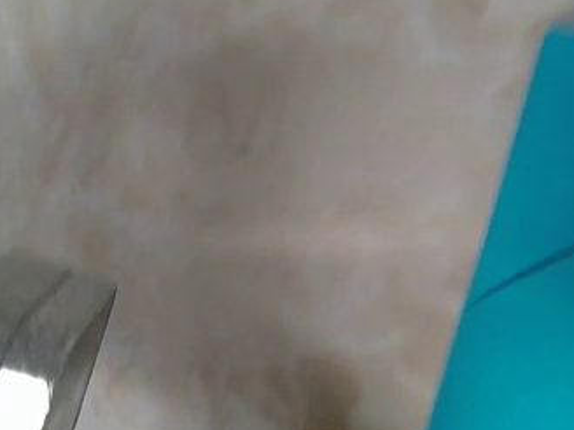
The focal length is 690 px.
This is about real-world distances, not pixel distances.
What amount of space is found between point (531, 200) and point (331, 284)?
64 mm

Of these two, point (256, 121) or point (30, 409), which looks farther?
point (256, 121)

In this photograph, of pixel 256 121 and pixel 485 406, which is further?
pixel 256 121

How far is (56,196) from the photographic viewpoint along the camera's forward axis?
12.60 inches

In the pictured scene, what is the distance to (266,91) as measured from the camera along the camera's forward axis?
20.0 cm

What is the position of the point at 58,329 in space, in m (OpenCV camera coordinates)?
(-0.039, 0.020, 0.121)

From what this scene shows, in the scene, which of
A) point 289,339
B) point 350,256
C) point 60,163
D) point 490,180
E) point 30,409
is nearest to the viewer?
point 30,409

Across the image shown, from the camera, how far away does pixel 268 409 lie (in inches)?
8.03

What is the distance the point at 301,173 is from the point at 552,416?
9.2 cm

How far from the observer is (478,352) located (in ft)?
0.473

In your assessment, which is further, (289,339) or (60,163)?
(60,163)

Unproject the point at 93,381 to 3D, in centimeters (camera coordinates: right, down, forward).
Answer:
(-8.2, 7.1, 29.8)

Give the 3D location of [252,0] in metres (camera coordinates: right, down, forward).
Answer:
(-0.009, -0.062, 0.204)

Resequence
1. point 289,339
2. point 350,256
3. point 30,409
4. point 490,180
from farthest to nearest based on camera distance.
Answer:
point 289,339, point 350,256, point 490,180, point 30,409

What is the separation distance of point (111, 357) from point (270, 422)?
0.341ft

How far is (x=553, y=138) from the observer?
130mm

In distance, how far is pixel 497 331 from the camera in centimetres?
14.1

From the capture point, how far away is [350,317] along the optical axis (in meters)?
0.176

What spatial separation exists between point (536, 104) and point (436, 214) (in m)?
0.034

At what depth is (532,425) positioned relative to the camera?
13.4cm

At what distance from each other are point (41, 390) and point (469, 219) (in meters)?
0.090

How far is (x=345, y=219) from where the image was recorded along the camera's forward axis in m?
0.176
